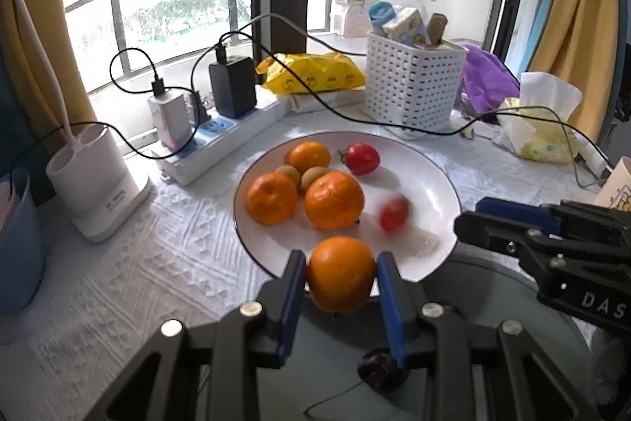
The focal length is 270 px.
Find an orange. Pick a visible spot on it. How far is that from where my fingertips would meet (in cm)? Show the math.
Where the fingertips would meet: pixel (338, 262), depth ≈ 13.1 cm
Orange: pixel (341, 272), depth ≈ 11.0 cm
Ahead = object depth - fingertip depth = 11.0 - 13.1 = -2.1 cm
Right of the fingertips ≈ 0.1 cm
Down from the fingertips ≈ -0.1 cm
Straight-line distance = √(ahead² + right² + down²) = √((-2.1)² + 0.1² + (-0.1)²) = 2.1 cm
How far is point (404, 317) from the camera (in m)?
0.074
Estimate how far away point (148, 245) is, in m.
0.187
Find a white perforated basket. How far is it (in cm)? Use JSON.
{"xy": [410, 84], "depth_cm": 26.7}
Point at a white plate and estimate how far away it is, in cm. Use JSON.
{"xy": [432, 172], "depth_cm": 23.2}
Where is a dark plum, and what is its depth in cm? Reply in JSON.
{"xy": [380, 369], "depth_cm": 11.9}
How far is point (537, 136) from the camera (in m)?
0.283
